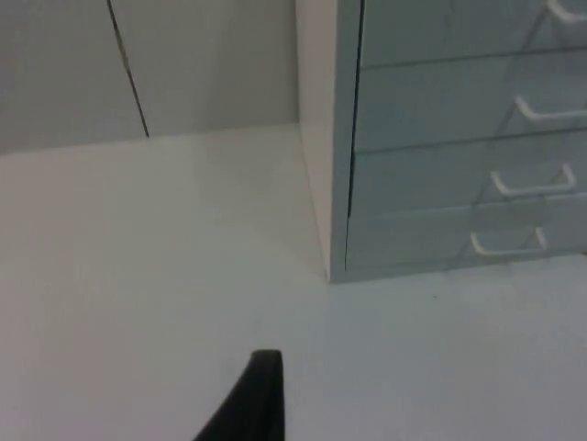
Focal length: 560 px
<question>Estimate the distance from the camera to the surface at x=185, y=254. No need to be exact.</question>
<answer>62 cm</answer>
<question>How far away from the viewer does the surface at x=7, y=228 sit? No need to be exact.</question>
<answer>65 cm</answer>
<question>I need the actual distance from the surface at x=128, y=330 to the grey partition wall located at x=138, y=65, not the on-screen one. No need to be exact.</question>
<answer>32 cm</answer>
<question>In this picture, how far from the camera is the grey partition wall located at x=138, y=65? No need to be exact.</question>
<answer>67 cm</answer>
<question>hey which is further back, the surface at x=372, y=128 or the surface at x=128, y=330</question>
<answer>the surface at x=128, y=330</answer>
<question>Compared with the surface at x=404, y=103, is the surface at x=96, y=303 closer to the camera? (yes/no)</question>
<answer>no</answer>
